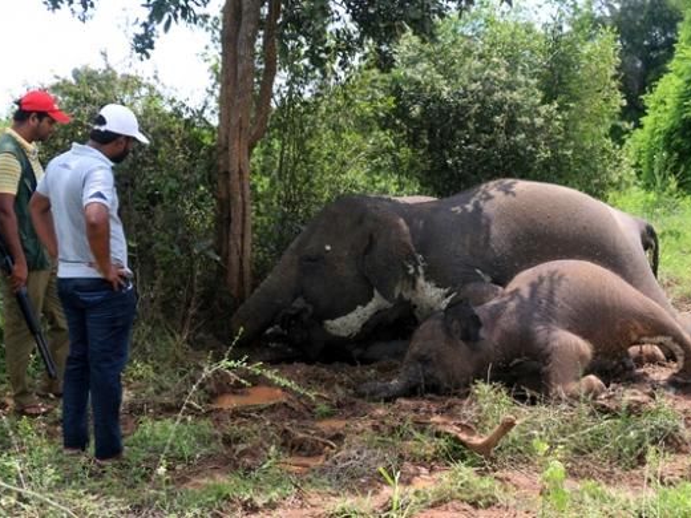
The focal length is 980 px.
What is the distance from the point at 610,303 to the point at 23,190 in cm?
385

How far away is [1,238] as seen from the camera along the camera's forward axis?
583cm

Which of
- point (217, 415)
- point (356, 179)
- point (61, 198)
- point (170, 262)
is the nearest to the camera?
point (61, 198)

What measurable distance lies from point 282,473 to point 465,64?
7.44 m

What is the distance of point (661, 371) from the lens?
7105 mm

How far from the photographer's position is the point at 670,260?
1250cm

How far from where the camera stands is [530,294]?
6550 millimetres

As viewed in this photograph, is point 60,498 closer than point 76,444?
Yes

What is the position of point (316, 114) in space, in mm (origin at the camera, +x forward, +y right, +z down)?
(8884, -257, -1302)

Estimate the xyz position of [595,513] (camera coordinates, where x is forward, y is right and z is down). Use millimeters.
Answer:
(3866, 998, 1015)

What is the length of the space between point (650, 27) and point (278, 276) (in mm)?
33455

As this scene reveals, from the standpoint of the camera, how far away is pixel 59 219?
482cm

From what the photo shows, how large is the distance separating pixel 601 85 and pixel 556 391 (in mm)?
9559

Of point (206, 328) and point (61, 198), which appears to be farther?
point (206, 328)

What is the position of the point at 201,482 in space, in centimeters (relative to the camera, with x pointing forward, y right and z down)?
(465, -68, 105)

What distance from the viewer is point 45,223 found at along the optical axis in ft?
17.3

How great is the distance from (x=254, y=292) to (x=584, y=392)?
310 centimetres

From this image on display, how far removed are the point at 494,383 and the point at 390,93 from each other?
537cm

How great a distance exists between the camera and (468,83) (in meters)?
10.9

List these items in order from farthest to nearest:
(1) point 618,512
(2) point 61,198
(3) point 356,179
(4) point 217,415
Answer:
(3) point 356,179
(4) point 217,415
(2) point 61,198
(1) point 618,512

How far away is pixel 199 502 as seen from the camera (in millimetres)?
4276

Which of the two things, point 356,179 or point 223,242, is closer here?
point 223,242

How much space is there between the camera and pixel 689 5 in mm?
31956
